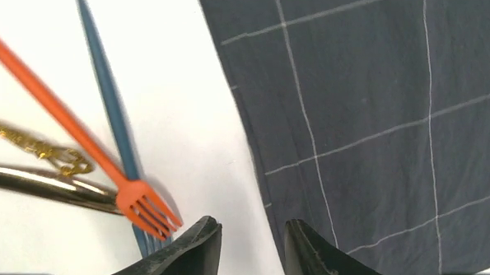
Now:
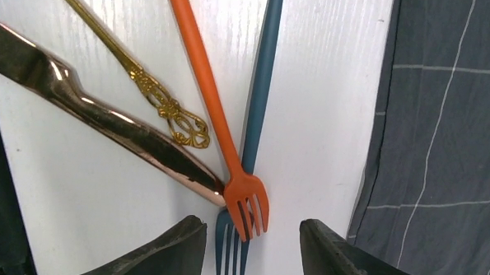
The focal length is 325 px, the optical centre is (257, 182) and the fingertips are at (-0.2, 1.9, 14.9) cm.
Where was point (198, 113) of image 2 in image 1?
[71, 145]
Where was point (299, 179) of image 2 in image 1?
[189, 171]
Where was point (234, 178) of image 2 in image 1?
[120, 188]
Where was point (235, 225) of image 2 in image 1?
[139, 226]
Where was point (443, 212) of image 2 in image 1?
[348, 155]
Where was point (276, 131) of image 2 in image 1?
[148, 137]
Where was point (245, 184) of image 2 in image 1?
[132, 190]
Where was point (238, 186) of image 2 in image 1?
[126, 193]
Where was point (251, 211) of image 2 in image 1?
[149, 210]
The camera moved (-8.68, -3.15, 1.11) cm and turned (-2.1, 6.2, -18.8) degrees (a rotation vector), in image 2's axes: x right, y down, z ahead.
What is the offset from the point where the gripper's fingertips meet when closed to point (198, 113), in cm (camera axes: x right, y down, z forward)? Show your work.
Same point in image 1: (71, 145)
Lens distortion: small
Without the rotation = (71, 145) rotated by (2.1, -6.2, 18.8) degrees = (46, 61)
Parallax in x = 46 - 198 = -152 px
Pixels from centre = 46 - 257 = -211 px
Depth = (focal length * move right - pixels from centre * move ahead) / parallax = (325 * (-8.68) - (-211) * 1.11) / (-152) = (-2821 - (-234.21)) / (-152) = -2586.79 / (-152) = 17.0 cm
Right of the camera = (x - centre x) * depth / focal length = (198 - 257) * 17.0 / 325 = -3.1 cm
Down from the camera = (y - centre y) * depth / focal length = (113 - 182) * 17.0 / 325 = -3.6 cm
Offset = (right, down, depth) - fingertips = (-3.1, -3.6, 17.0) - (-0.2, 1.9, 14.9) = (-2.9, -5.5, 2.1) cm
Between the fingers? no
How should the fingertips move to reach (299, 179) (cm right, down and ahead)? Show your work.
Same point in image 1: (189, 171)
Lens distortion: small
Without the rotation = (189, 171) rotated by (2.1, -6.2, 18.8) degrees = (161, 131)
Parallax in x = 161 - 299 = -138 px
Pixels from centre = 161 - 257 = -96 px
Depth = (focal length * move right - pixels from centre * move ahead) / parallax = (325 * (-8.68) - (-96) * 1.11) / (-138) = (-2821 - (-106.56)) / (-138) = -2714.44 / (-138) = 19.7 cm
Right of the camera = (x - centre x) * depth / focal length = (299 - 257) * 19.7 / 325 = 2.5 cm
Down from the camera = (y - centre y) * depth / focal length = (179 - 182) * 19.7 / 325 = -0.2 cm
Offset = (right, down, depth) - fingertips = (2.5, -0.2, 19.7) - (-0.2, 1.9, 14.9) = (2.7, -2.1, 4.8) cm
Between the fingers? no
